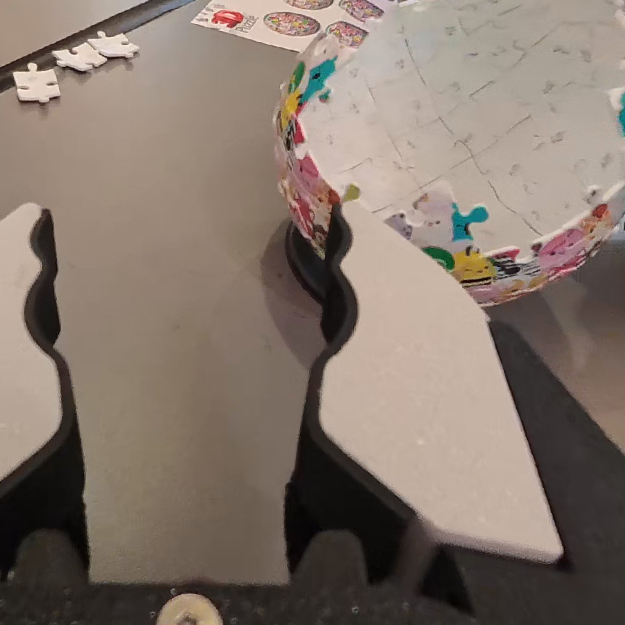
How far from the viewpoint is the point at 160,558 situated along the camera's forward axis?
0.17 m

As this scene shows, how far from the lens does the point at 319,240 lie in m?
0.21

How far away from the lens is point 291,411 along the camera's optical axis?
0.693ft

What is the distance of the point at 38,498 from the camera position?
66 millimetres

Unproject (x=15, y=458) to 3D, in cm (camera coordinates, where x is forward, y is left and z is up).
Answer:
(6.5, 3.7, -1.8)

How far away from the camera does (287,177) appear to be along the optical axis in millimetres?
201

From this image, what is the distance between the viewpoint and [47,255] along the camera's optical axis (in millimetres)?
111

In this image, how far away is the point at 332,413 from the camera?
7.8 centimetres

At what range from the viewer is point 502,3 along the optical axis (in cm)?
18.7

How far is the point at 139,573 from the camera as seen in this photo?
164 mm
